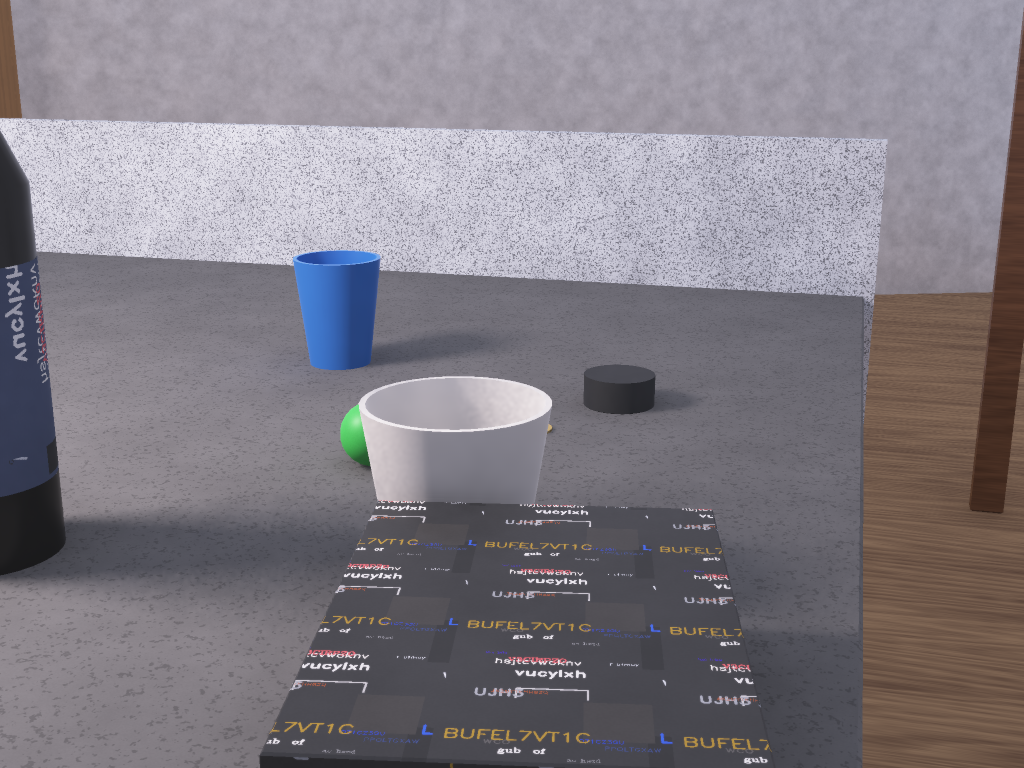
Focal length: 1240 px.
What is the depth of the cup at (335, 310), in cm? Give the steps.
Actual span: about 5.6 cm
Edges: (302, 310), (375, 310)
Span in the image = 375 - 302 = 73 px
Depth = focal length * actual span / span in the image = 1240 * 5.6 / 73 = 95.1 cm
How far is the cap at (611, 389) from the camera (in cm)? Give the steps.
Actual span: about 4.9 cm
Edges: (584, 389), (654, 389)
Span in the image = 654 - 584 = 70 px
Depth = focal length * actual span / span in the image = 1240 * 4.9 / 70 = 86.8 cm
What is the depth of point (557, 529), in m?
0.52
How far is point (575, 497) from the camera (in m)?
0.71
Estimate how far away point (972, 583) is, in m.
2.09
